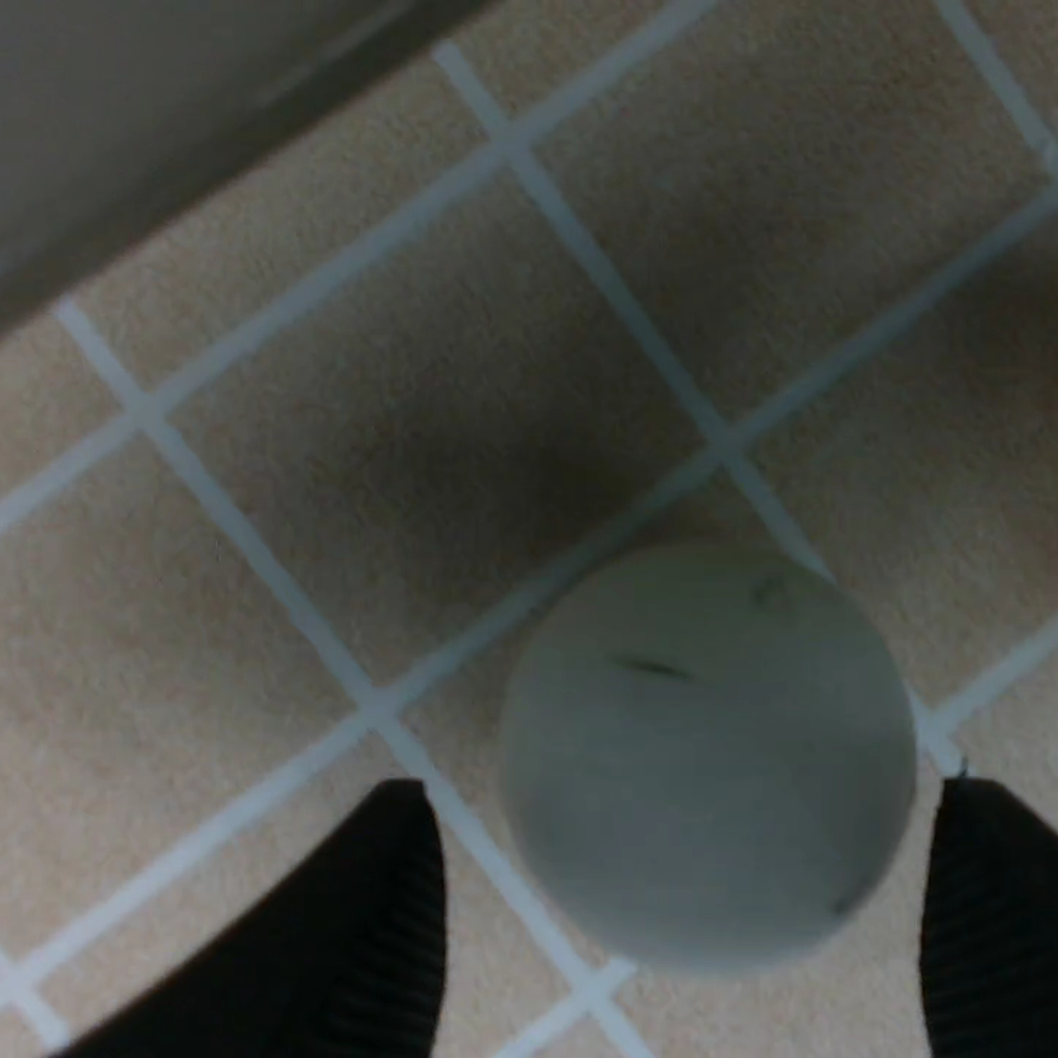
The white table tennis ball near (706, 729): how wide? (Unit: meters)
Around 0.037 m.
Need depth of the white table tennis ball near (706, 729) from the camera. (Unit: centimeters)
Around 11.1 cm.
